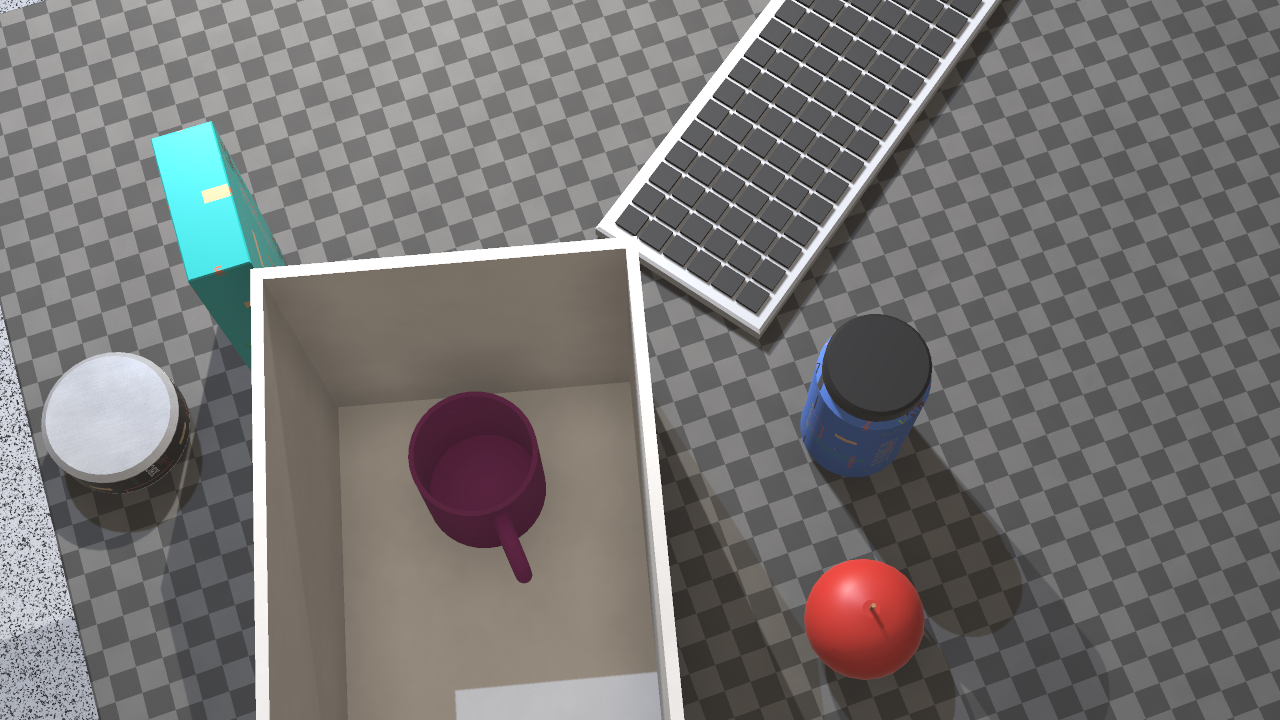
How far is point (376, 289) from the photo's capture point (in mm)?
865

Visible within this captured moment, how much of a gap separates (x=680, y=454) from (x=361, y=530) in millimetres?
205

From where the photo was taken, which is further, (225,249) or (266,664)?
(225,249)

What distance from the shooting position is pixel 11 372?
1948mm

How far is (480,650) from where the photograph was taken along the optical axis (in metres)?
0.99

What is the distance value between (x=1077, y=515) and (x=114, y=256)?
2.123ft

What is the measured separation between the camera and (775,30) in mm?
1117

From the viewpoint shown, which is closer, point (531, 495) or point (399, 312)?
point (399, 312)

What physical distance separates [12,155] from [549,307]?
1.432ft

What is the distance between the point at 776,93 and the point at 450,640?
42.2 cm

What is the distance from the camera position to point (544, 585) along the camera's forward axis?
3.295ft

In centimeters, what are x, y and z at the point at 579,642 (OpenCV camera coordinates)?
(-3.7, 17.2, 99.2)

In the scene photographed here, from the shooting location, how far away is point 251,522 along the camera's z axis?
102.1 centimetres

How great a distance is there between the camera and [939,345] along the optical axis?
3.472ft

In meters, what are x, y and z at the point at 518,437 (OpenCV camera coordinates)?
(-0.075, 0.048, 1.012)

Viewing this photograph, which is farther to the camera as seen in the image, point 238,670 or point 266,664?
point 238,670

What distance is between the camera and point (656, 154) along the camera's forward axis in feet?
3.57
